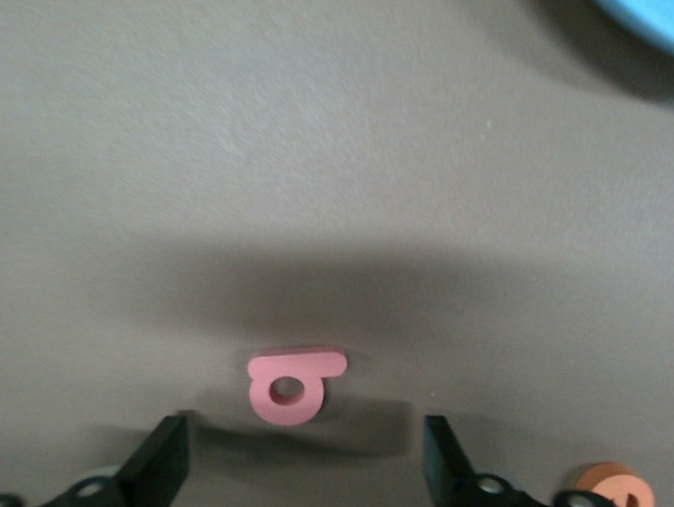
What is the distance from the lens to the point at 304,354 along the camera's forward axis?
0.144m

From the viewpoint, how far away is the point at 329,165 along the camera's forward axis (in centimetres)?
14.3

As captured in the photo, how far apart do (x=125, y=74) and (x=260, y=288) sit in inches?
3.15

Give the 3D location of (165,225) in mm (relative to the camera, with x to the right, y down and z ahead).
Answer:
(-56, -9, 142)

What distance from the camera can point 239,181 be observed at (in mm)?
142

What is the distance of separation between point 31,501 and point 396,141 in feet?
0.590

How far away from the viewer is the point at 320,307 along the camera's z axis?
14.8 cm

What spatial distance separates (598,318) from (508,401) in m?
0.044

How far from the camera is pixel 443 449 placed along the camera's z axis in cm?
12.5

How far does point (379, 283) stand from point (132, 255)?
8.3 cm

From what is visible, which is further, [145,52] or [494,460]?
[494,460]

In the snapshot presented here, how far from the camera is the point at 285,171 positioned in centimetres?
14.2

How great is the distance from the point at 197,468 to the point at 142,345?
4.9 cm

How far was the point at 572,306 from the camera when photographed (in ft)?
0.501

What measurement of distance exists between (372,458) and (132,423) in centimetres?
8.6

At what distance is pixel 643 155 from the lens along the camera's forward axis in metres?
0.147

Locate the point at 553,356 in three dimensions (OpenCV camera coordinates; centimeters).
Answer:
(7.8, 3.7, 15.4)

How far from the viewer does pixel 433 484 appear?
0.437 ft

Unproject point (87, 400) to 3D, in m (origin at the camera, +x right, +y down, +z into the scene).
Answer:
(-0.087, 0.051, 0.148)
